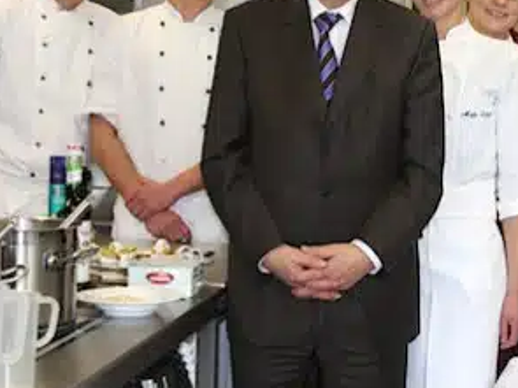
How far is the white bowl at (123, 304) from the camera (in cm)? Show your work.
Edges: (78, 297), (180, 297)
Actual size: about 17.2 cm
Size in the image = 180 - 78 = 102 px
Focal length: about 1140 px
Depth = focal length * actual size / size in the image = 1140 * 17.2 / 102 = 192.2 cm
